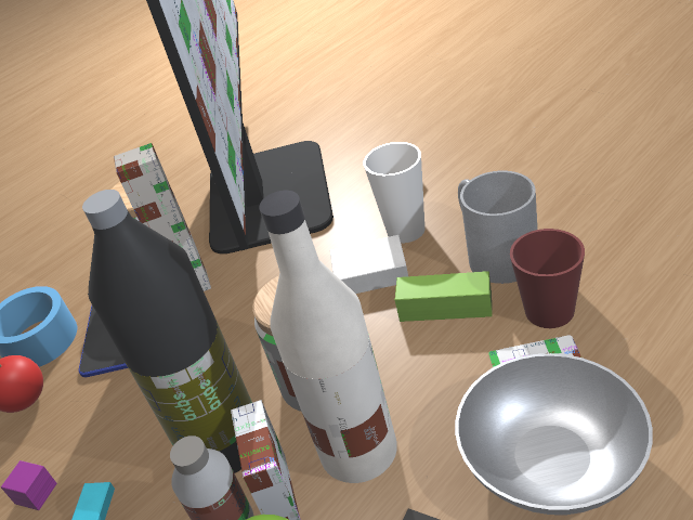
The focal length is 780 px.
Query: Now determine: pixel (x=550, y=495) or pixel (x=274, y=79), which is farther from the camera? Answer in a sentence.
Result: In this photo, of pixel (x=550, y=495) and pixel (x=274, y=79), the more distant one is pixel (x=274, y=79).
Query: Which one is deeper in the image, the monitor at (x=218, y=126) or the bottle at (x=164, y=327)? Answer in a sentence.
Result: Checking the bottle at (x=164, y=327) against the monitor at (x=218, y=126), the farther from the camera turns out to be the monitor.
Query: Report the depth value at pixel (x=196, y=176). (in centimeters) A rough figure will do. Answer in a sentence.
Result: Pixel (x=196, y=176) sits 119 centimeters from the camera.
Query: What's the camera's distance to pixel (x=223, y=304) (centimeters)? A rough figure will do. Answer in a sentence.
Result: Pixel (x=223, y=304) has a depth from the camera of 95 centimeters.
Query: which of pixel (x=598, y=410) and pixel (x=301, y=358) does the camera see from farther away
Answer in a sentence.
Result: From the camera's viewpoint, the farther of pixel (x=598, y=410) and pixel (x=301, y=358) is pixel (x=598, y=410).
